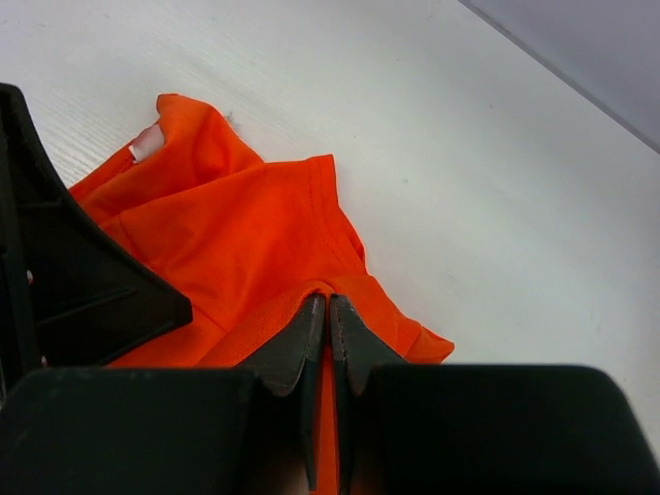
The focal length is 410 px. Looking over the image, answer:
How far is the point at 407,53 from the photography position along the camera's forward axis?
359mm

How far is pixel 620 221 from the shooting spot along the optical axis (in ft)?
1.282

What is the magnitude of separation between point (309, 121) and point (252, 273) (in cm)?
13.3

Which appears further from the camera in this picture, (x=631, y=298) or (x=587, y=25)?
(x=587, y=25)

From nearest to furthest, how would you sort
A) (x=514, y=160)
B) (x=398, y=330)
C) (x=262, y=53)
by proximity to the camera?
1. (x=398, y=330)
2. (x=262, y=53)
3. (x=514, y=160)

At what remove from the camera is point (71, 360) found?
0.148 meters

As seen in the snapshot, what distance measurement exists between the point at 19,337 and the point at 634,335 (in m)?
0.442

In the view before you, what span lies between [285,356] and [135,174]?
0.623 feet

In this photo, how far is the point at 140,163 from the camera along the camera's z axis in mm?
239

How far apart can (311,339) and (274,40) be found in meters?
0.288

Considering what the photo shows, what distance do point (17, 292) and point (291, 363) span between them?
0.090 m

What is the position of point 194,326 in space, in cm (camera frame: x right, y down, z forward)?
(-7.5, 4.6, 23.0)

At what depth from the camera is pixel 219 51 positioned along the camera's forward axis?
0.984 feet

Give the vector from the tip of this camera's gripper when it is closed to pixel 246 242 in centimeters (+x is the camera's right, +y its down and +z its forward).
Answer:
(-4.9, -2.3, 10.1)

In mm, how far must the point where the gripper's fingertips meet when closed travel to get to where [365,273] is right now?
136

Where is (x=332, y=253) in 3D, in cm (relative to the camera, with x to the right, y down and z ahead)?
(0.4, 0.5, 27.5)

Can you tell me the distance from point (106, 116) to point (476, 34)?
0.341 metres

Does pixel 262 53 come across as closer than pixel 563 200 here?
Yes

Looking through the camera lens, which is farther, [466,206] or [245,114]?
[466,206]

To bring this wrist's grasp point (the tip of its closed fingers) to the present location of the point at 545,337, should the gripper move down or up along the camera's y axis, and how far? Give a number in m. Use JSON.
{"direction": "down", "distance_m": 0.054}

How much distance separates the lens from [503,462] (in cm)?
2.9

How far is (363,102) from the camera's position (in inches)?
12.97

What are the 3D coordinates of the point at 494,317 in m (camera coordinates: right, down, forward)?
(0.132, 0.056, 0.317)

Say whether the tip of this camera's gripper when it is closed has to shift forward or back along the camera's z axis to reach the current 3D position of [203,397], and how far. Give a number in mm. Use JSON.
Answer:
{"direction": "back", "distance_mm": 110}

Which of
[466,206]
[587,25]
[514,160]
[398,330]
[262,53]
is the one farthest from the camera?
[587,25]

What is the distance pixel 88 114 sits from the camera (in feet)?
0.847

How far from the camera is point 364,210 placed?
11.97 inches
